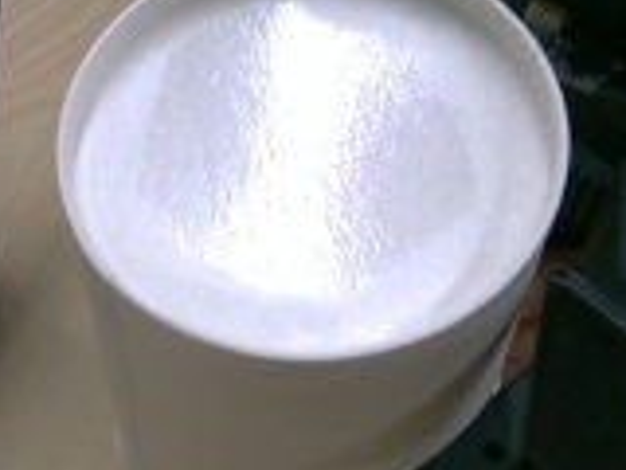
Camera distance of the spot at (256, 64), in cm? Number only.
10.1
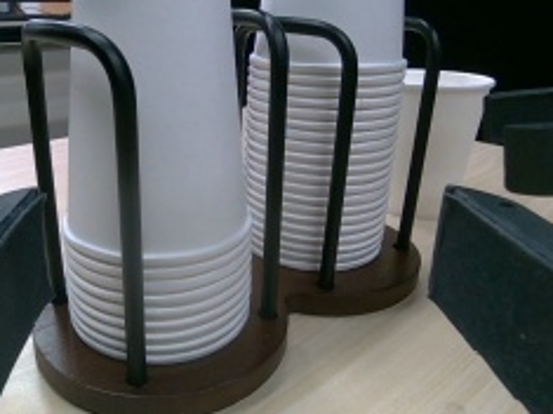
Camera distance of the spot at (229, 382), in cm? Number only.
18.1
